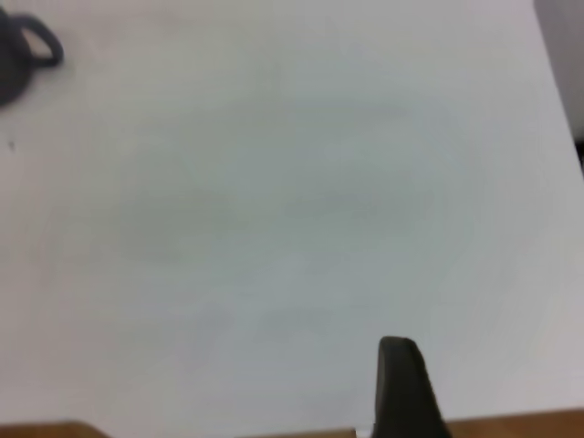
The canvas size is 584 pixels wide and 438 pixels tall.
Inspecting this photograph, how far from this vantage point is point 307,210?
1.646ft

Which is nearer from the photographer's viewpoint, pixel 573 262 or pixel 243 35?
pixel 573 262

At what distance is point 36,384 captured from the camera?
440 mm

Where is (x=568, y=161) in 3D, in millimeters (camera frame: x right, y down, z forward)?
(263, -58, 526)

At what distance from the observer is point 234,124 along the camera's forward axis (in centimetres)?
53.4

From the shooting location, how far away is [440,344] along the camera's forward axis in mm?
458

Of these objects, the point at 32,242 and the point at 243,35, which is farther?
the point at 243,35

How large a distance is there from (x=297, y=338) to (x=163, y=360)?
10.9 centimetres

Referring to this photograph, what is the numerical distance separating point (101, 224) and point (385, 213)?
0.25m

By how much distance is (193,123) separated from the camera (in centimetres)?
53.3

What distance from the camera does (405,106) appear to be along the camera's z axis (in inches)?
21.42

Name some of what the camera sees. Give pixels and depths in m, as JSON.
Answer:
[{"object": "cup", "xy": [18, 59], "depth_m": 0.513}]

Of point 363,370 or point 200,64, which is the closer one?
point 363,370

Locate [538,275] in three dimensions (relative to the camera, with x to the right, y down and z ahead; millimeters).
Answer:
(217, 44, 484)

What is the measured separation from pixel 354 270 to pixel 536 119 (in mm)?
239

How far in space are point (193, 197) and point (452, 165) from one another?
0.793 ft

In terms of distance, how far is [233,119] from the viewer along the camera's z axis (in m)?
0.54

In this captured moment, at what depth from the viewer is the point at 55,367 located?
0.45 m
